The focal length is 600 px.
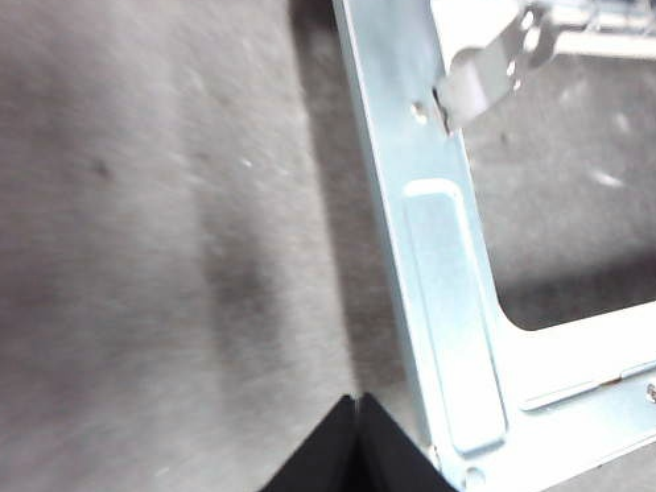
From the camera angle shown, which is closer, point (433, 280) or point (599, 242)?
point (433, 280)

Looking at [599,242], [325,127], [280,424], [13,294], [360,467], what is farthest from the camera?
[599,242]

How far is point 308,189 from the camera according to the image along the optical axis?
0.637 feet

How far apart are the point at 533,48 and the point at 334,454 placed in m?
0.104

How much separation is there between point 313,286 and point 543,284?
0.097 meters

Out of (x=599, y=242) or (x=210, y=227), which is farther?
(x=599, y=242)

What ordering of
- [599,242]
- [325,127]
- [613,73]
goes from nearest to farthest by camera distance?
[325,127] < [599,242] < [613,73]

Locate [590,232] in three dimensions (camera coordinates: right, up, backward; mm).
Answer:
(109, 6, -245)

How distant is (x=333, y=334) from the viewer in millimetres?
187

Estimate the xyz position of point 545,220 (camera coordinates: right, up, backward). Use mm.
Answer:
(87, 10, -235)

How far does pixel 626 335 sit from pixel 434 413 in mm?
78

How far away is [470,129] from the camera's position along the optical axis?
0.229m

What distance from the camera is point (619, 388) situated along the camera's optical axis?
176 millimetres

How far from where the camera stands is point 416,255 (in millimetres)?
155

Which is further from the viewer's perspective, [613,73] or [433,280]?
[613,73]

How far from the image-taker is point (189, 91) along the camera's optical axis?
184mm

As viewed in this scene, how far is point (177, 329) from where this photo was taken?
0.167m

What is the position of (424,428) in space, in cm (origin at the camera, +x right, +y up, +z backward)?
(2.4, -4.6, -14.8)

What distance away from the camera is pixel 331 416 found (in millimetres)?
109

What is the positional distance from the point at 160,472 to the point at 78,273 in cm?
5.6

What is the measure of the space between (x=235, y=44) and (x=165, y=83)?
0.091ft

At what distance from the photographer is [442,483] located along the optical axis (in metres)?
0.081

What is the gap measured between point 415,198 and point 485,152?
0.083m
